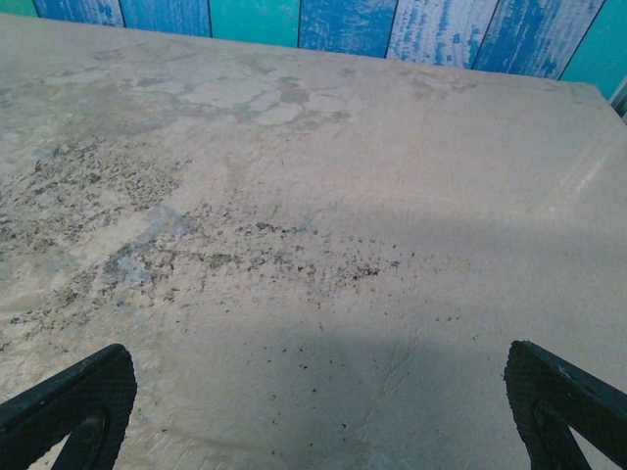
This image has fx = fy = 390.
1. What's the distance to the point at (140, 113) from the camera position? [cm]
Estimated at 30.2 centimeters.
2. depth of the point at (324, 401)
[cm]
17.0 centimeters, roughly.
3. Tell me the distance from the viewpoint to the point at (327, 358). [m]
It's about 0.184 meters away.
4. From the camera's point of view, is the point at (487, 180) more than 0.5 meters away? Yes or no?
no
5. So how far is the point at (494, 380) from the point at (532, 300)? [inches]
Around 2.3 inches, point to point.
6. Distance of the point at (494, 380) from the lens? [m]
0.183 meters from the camera.
